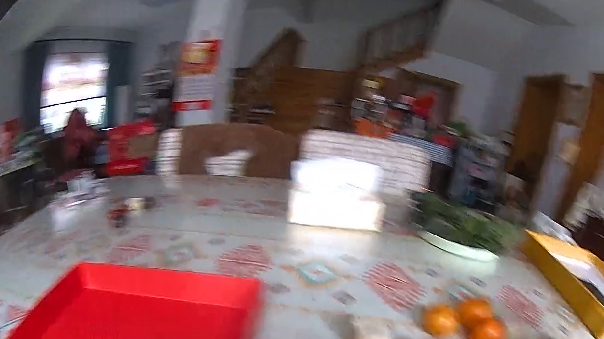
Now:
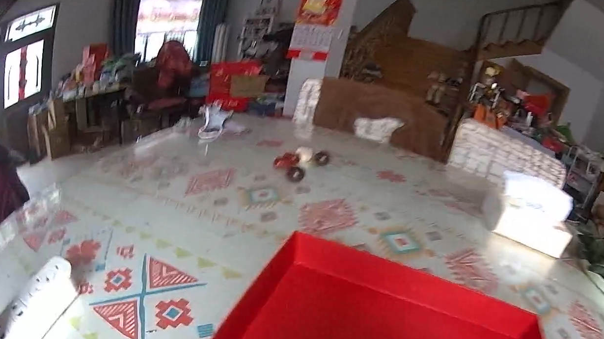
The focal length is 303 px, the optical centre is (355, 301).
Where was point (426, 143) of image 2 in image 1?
[277, 165]
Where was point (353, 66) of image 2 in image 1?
[242, 108]
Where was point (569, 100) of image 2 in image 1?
[462, 95]
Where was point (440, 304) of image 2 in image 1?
[176, 294]
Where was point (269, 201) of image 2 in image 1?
[93, 248]
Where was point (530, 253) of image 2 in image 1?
[338, 233]
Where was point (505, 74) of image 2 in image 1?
[392, 85]
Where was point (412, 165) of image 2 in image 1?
[240, 187]
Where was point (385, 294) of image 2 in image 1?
[138, 296]
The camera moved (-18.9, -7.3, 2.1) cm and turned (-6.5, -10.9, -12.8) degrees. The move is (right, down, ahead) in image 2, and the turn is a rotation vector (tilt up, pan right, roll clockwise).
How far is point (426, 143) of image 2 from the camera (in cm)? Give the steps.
In image 1: (277, 165)
Lens distortion: too large to triangulate
Estimated depth ≈ 81.6 cm
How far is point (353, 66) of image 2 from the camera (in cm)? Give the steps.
In image 1: (242, 108)
Lens distortion: too large to triangulate
Estimated depth ≈ 268.6 cm
